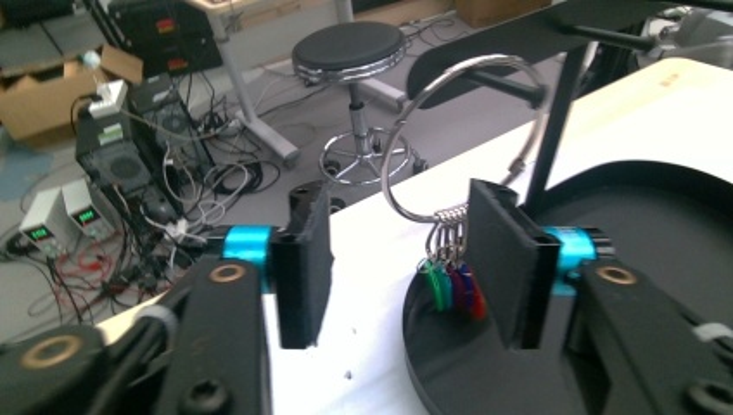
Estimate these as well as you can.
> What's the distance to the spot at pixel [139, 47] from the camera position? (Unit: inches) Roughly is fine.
85 in
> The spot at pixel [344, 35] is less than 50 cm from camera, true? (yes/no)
No
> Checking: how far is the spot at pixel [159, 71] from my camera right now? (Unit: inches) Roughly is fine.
89 in
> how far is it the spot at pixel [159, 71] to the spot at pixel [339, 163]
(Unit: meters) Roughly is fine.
1.57 m
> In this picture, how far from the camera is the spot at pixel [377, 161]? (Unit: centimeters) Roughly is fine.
137 cm
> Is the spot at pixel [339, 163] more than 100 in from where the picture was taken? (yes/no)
No
